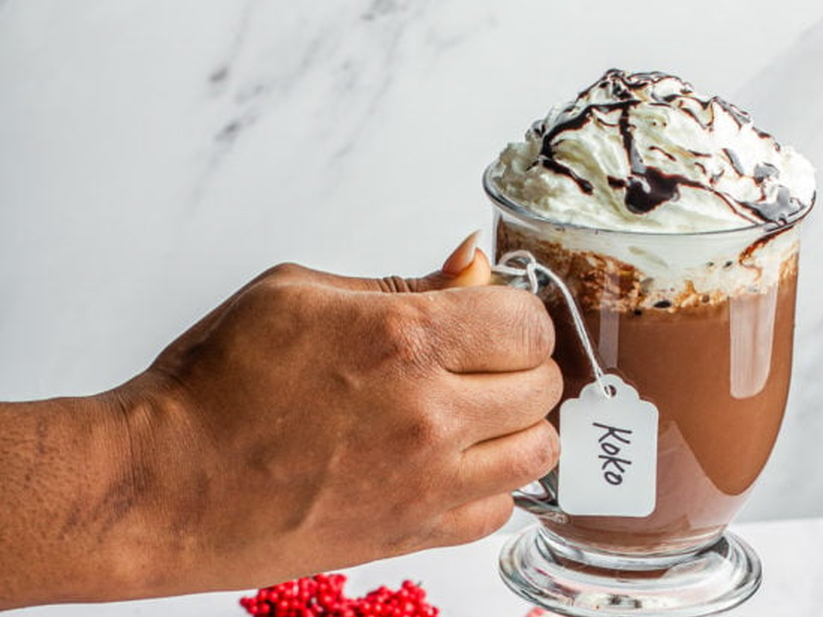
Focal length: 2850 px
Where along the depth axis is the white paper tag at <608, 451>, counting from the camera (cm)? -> ~79.7 cm
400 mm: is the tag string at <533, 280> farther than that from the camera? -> yes
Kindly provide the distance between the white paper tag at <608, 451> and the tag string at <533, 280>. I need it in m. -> ~0.052 m
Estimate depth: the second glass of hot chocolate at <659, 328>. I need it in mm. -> ~774 mm
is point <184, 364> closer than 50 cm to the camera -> no
